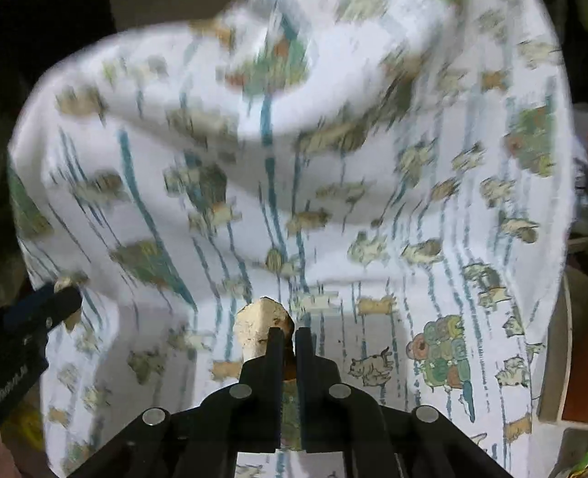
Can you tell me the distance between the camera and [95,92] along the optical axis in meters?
0.12

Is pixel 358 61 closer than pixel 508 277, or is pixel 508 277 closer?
pixel 358 61

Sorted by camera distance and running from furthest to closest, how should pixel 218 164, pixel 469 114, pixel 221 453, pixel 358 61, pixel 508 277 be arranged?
pixel 508 277 → pixel 469 114 → pixel 218 164 → pixel 358 61 → pixel 221 453

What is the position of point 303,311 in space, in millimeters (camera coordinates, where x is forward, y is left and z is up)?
(275, -10, -72)

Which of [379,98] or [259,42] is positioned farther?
[259,42]

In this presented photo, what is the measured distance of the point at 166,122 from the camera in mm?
139

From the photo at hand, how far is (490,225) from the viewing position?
26.2 cm

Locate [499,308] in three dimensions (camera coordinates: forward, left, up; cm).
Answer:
(23.6, -22.3, -7.0)

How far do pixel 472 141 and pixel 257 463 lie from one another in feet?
1.17

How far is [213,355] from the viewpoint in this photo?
0.25 metres

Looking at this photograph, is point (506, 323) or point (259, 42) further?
point (506, 323)

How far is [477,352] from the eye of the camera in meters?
0.22

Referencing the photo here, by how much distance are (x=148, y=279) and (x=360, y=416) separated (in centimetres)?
24.4

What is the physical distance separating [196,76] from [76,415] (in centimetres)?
36.8

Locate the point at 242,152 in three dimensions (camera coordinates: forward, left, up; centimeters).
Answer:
(15.5, 2.9, 5.0)

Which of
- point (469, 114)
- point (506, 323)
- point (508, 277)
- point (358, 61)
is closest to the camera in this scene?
point (358, 61)

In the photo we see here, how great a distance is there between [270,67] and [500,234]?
290 mm

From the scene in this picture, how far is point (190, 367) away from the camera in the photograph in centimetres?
24.7

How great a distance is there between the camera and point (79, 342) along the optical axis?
27.1 cm

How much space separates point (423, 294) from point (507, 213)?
0.14 m

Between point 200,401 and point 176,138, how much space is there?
22.6 cm

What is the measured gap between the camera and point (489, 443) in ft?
0.51

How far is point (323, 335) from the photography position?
25.8cm
